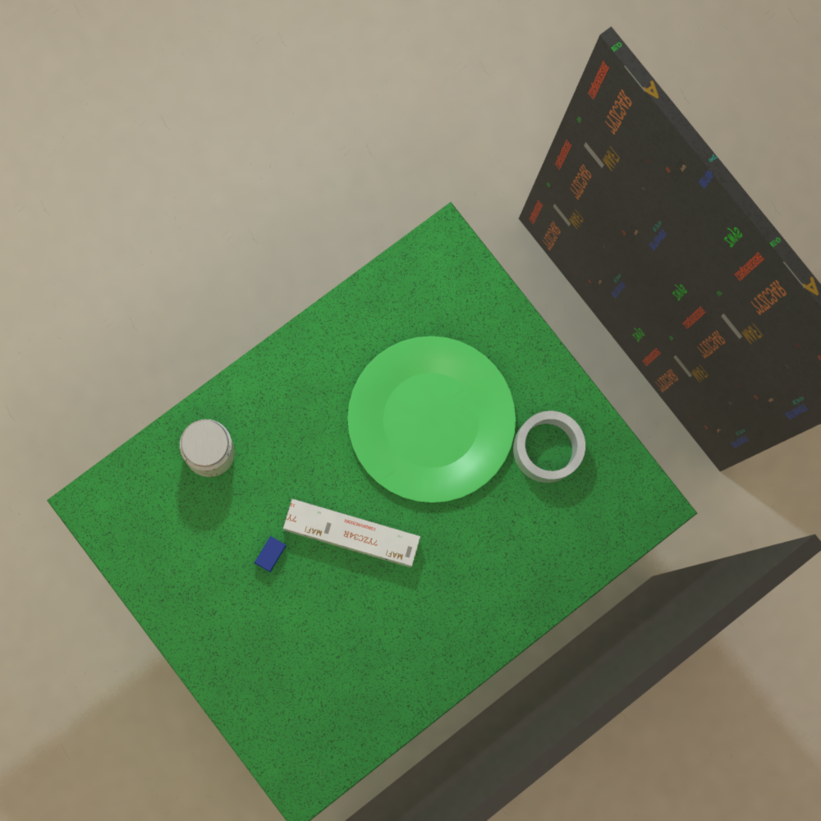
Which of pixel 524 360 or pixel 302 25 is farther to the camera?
pixel 302 25

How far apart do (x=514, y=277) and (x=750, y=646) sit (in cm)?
81.6

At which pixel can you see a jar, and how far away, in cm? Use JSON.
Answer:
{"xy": [207, 447], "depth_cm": 223.7}

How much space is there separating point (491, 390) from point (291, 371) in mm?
294

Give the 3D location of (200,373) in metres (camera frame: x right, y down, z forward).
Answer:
(-0.390, -0.069, 2.993)

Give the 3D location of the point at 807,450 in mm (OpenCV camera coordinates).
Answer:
(747, 75, 3032)

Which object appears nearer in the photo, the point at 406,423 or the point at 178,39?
the point at 406,423

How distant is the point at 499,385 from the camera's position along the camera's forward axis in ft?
7.750

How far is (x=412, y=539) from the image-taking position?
2300 millimetres

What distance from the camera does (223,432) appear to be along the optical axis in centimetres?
224.1

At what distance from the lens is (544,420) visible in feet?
7.677

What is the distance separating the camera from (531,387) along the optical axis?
2381mm

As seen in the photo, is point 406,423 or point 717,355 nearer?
point 406,423

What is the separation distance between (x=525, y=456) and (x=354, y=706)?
433 millimetres

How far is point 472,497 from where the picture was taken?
235.1 centimetres

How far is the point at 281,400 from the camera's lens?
2.358 meters

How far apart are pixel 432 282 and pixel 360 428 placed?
24.8 cm

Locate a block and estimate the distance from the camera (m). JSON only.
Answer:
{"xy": [270, 554], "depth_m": 2.298}

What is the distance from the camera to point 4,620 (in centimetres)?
290.4
